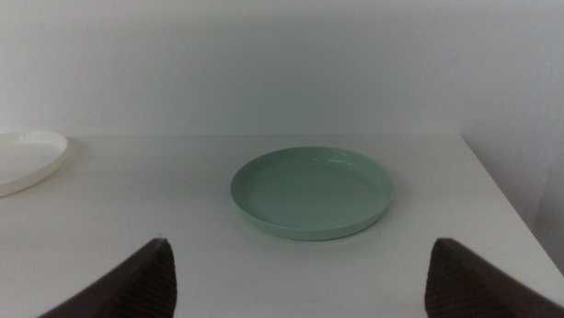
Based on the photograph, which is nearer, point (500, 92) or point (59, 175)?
point (59, 175)

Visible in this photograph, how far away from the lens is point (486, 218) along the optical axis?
44.4 centimetres

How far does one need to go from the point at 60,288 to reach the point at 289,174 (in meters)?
0.28

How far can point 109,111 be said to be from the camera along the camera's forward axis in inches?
25.61

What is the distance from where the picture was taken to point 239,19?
0.58 m

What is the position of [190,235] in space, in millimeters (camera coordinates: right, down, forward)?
(-94, 79, 428)

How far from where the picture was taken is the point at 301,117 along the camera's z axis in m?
0.64

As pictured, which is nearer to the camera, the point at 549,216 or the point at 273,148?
the point at 273,148

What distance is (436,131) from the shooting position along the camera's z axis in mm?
639

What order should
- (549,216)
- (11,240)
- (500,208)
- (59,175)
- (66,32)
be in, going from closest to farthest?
(11,240)
(500,208)
(59,175)
(66,32)
(549,216)

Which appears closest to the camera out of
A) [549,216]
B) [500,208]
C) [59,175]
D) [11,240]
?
[11,240]

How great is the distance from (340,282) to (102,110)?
1.563 feet

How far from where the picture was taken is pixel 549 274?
367 mm

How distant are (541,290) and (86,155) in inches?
22.63

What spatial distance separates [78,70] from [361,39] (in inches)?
16.51

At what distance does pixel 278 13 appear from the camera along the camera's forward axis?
0.57 meters

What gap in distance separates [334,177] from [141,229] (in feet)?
0.79

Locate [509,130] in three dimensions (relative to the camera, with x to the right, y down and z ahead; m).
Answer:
(0.340, -0.043, 0.632)

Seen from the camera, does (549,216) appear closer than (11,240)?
No

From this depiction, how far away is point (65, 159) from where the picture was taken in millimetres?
593

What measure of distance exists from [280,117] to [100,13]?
0.29 m

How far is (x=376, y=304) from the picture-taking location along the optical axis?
34.1cm

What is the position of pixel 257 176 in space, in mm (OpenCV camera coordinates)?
(-32, 22, 528)
